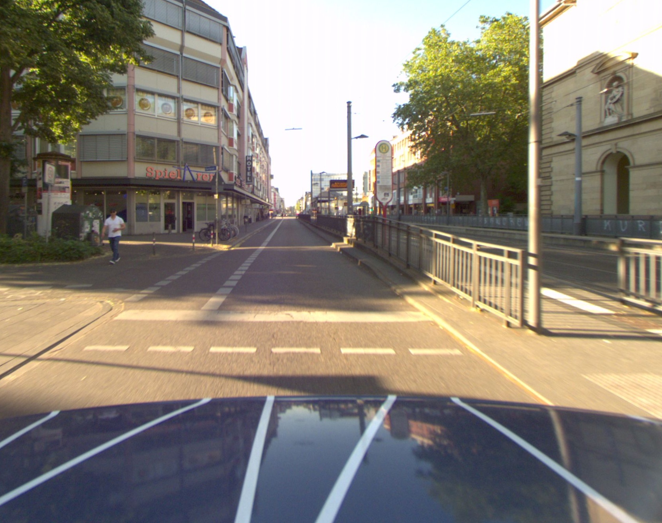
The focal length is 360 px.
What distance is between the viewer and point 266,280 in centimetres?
852

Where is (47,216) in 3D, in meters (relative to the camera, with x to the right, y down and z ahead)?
(-12.41, -1.84, 13.69)

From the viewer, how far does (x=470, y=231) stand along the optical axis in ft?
77.8

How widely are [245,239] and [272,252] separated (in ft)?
28.3

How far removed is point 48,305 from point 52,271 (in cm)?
429

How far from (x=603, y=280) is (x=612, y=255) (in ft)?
18.1

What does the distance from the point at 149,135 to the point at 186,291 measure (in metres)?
18.2

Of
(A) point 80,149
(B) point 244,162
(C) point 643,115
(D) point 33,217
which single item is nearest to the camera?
(D) point 33,217

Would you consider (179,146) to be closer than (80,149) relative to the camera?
No

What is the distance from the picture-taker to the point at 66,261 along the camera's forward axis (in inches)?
385

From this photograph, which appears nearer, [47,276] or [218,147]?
[47,276]

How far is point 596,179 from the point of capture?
24.7 meters

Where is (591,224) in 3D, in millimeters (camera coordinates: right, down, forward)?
(11200, -1764, 17982)

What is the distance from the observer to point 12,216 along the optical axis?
543 inches

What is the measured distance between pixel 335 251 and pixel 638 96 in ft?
64.5

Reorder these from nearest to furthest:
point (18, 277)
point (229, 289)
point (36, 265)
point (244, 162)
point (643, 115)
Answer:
point (229, 289) < point (18, 277) < point (36, 265) < point (643, 115) < point (244, 162)

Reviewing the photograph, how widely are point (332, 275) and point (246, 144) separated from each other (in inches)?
1230

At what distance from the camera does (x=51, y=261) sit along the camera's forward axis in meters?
9.71

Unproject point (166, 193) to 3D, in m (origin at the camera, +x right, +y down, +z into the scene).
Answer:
(-12.25, -4.96, 24.50)

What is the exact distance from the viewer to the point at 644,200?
2196cm

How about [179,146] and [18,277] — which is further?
[179,146]

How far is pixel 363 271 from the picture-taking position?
970 cm

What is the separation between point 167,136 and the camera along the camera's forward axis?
21.8 metres
